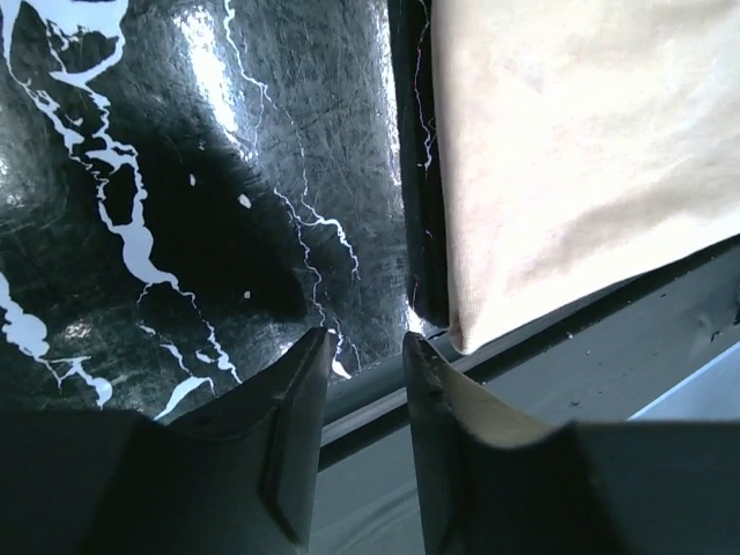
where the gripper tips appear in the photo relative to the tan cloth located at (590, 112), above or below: below
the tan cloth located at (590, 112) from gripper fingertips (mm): 122
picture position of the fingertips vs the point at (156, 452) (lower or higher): higher
